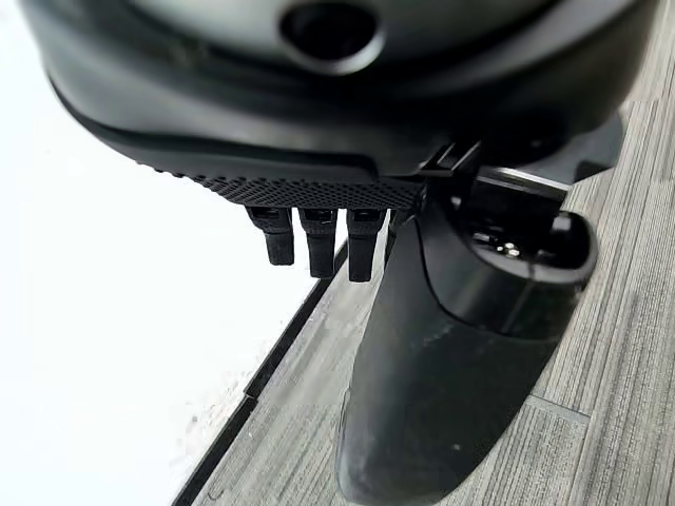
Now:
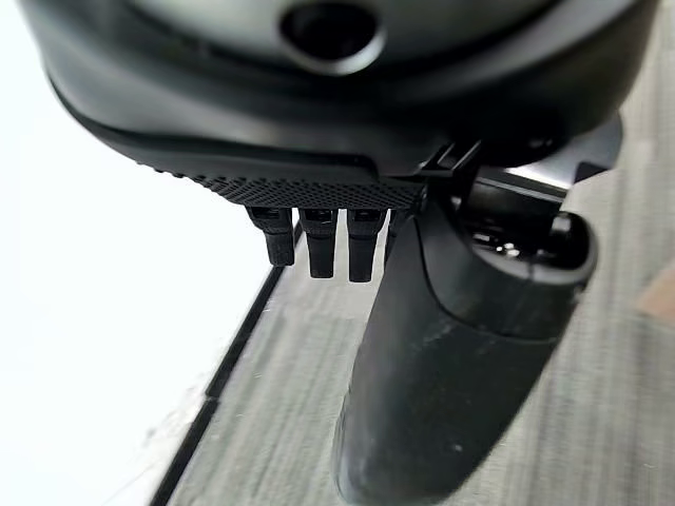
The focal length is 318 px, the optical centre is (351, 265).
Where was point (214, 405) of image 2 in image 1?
[254, 403]
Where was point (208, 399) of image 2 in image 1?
[246, 396]
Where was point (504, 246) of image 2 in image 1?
on the gripper
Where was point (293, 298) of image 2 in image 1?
[336, 311]
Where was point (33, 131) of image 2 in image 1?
hidden
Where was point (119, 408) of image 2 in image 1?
[172, 391]
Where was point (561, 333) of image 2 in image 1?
on the gripper
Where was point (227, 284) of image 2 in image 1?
[278, 289]
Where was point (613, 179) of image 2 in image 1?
out of view
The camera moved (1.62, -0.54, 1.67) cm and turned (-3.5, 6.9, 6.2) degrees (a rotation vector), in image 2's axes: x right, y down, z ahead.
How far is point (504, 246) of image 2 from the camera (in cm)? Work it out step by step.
In image 1: it moves with the camera, so can't triangulate
Estimated depth ≈ 5.1 cm
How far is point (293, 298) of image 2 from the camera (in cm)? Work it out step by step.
In image 1: (336, 311)
Lens distortion: small
With the camera's turn undone = (336, 311) rotated by (3.5, -6.9, -6.2) degrees = (302, 295)
Shift in x = 302 − 293 = 9 px, too small to triangulate
Estimated depth ≈ 66.6 cm
